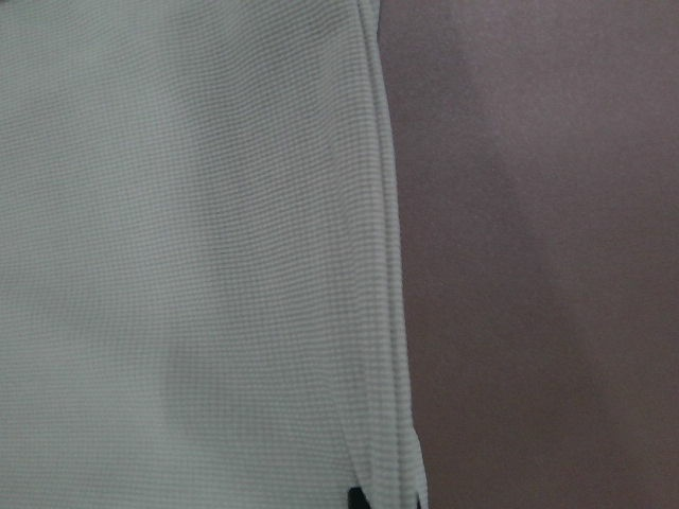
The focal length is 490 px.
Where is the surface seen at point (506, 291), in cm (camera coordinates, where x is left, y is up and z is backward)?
(-5.7, -1.3, -16.9)

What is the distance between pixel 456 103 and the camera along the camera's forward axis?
6.90 inches

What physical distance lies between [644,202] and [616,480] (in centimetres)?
9.1

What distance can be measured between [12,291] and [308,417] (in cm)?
14.3

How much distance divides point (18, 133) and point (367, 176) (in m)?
0.163

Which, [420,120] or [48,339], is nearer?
[420,120]

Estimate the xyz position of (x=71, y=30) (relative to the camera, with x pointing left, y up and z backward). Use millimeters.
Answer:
(116, 96, -211)

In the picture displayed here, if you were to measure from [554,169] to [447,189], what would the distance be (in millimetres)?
36

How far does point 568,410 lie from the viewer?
0.162 meters

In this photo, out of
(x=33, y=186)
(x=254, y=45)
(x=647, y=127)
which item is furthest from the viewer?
(x=33, y=186)

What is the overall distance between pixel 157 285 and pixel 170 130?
6.2cm

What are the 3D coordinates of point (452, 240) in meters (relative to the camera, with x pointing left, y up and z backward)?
(-0.039, 0.005, -0.173)

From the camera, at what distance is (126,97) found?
0.201m

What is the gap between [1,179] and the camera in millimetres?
216

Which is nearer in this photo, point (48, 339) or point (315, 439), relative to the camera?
point (315, 439)

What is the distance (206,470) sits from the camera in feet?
0.592

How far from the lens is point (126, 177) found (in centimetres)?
19.9

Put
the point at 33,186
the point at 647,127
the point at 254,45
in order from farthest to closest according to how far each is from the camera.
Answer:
the point at 33,186
the point at 254,45
the point at 647,127

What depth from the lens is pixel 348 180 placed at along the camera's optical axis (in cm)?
16.2

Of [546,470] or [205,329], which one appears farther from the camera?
[205,329]

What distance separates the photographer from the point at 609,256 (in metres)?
0.162

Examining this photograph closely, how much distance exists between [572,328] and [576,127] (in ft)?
0.221

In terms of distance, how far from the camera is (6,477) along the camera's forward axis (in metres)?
0.203
